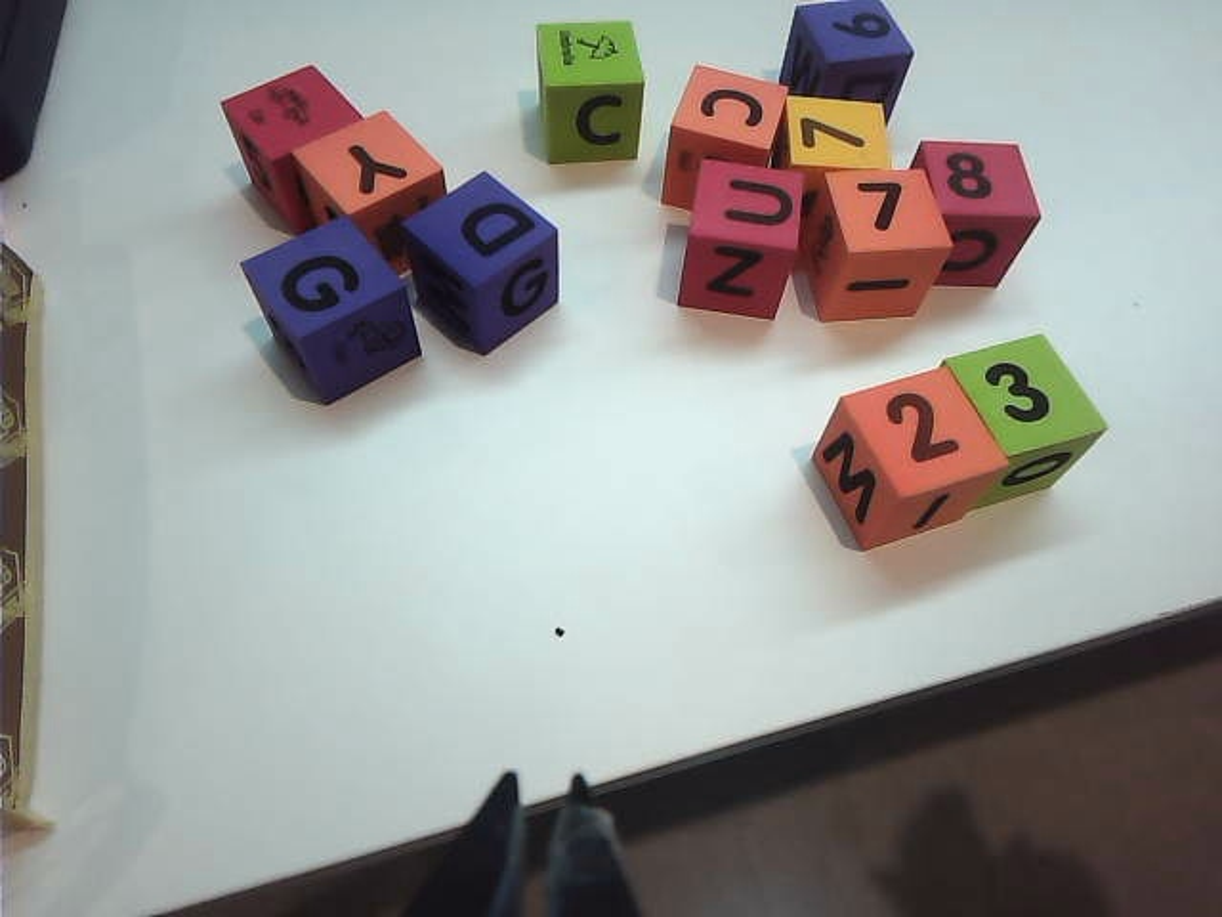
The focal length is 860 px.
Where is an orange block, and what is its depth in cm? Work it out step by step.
Pixel: (909, 457)
Edges: (833, 494), (978, 416)
Apparent size = sqrt((978 - 833)^2 + (494 - 416)^2) = 165 px
Real size: about 6.7 cm
Depth = focal length * real size / apparent size = 860 * 6.7 / 165 = 34.9 cm
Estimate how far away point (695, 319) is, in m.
0.434
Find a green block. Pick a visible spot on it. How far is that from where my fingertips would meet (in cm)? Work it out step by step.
Where the fingertips would meet: at (542, 808), depth: about 9.5 cm
Green block: at (592, 77), depth: about 44.5 cm
Forward = object depth - fingertip depth = 44.5 - 9.5 = 35.0 cm
Right of the fingertips: about -0.8 cm
Down from the fingertips: about -23.4 cm
Distance = sqrt(forward^2 + right^2 + down^2) = sqrt(35.0^2 + (-0.8)^2 + (-23.4)^2) = 42.1 cm
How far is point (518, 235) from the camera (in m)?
0.388
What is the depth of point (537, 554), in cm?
36.6
